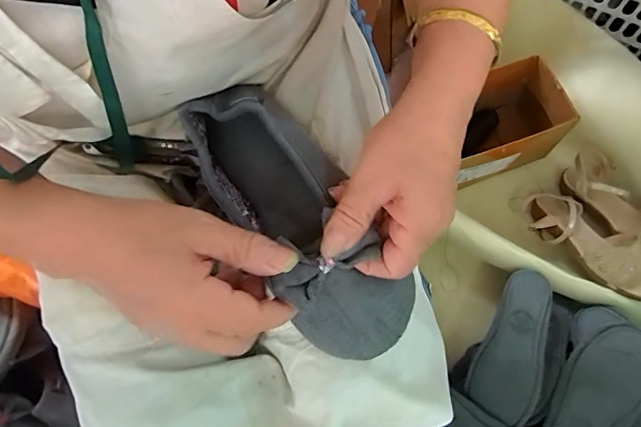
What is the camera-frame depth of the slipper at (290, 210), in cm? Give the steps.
Edges: (212, 94), (384, 353)
True span across the line of sight ≈ 22.2 cm
Apparent span = √((384 - 212)² + (353 - 94)²) = 311 px
Focal length ≈ 420 px
Distance = focal length × true span / apparent span = 420 × 22.2 / 311 = 30.0 cm
